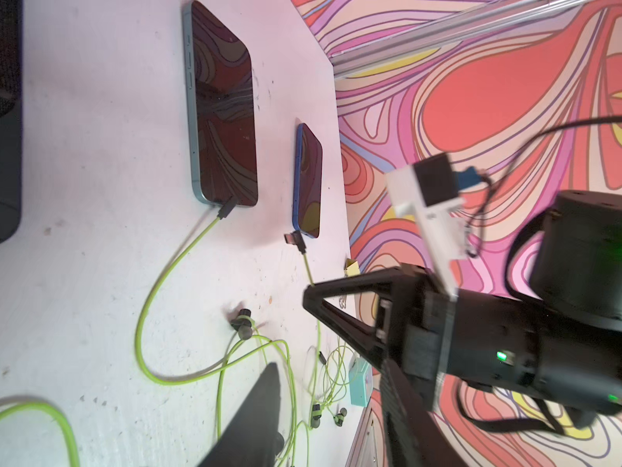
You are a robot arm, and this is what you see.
Hand cam up/down from the gripper axis for the teal-edged phone at (222, 105)	Up
claw alignment to the dark plug	Left: 8.1 centimeters; up: 0.8 centimeters
L/R of the blue-edged phone at (310, 181) w.r.t. gripper	Left
lateral gap from the fingertips to the teal-edged phone at (222, 105)	Left: 9.0 centimeters
the blue-edged phone at (310, 181) ahead of fingertips along the gripper's pointing direction	30.5 centimeters
